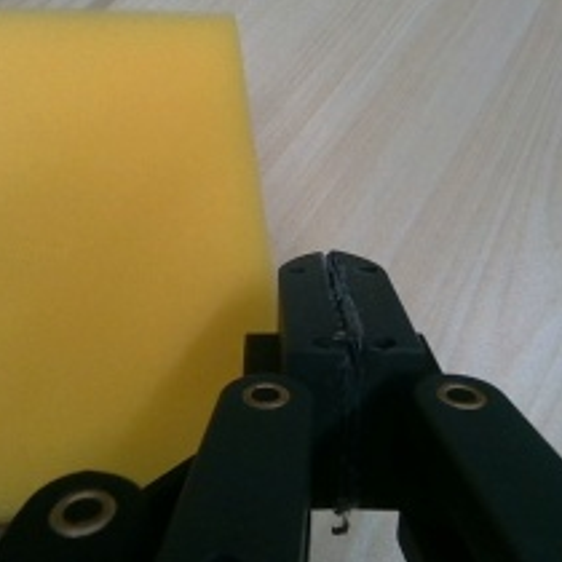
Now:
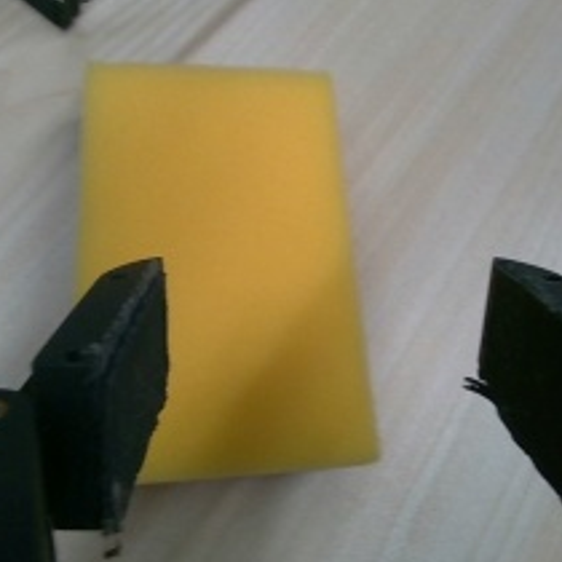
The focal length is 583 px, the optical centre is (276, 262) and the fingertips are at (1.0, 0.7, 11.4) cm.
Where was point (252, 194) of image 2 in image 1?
[134, 153]
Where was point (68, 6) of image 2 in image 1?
out of view
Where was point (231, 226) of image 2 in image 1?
[104, 192]
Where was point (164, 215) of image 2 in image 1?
[17, 182]
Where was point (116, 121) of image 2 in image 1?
out of view
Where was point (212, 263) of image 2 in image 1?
[78, 238]
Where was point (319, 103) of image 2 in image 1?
[222, 49]
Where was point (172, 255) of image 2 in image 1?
[25, 230]
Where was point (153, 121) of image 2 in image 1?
[12, 73]
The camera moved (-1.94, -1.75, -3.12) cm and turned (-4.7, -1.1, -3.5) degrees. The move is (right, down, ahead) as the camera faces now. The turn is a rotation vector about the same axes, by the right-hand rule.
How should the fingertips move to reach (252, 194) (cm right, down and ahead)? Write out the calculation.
Match in image 1: (134, 153)
Lens distortion: small
Without the rotation = (134, 153) rotated by (4.7, 1.1, 3.5) degrees = (152, 95)
Shift in x = 152 − 252 = -100 px
Pixels from centre = 152 − 276 = -124 px
Depth = (focal length × move right − pixels from centre × move ahead) ÷ shift = (583 × (-1.94) − (-124) × (-3.12)) ÷ (-100) = (-1131.02 − 386.88) ÷ (-100) = -1517.9 ÷ (-100) = 15.2 cm
Right of the camera = (x − centre x) × depth ÷ focal length = (252 − 276) × 15.2 ÷ 583 = -0.6 cm
Down from the camera = (y − centre y) × depth ÷ focal length = (194 − 262) × 15.2 ÷ 583 = -1.8 cm
Offset = (right, down, depth) − fingertips = (-0.6, -1.8, 15.2) − (1.0, 0.7, 11.4) = (-1.6, -2.5, 3.8) cm
Between the fingers? no
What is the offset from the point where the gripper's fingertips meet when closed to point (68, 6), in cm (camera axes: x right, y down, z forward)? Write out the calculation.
Match in image 1: out of view, so can't triangulate
Depth by eye ≈ 18.3 cm
Right of the camera = (x − centre x) × depth ÷ focal length = (68 − 276) × 18.3 ÷ 583 = -6.5 cm
Down from the camera = (y − centre y) × depth ÷ focal length = (6 − 262) × 18.3 ÷ 583 = -8.0 cm
Offset = (right, down, depth) − fingertips = (-6.5, -8.0, 18.3) − (1.0, 0.7, 11.4) = (-7.5, -8.7, 6.9) cm
Between the fingers? no
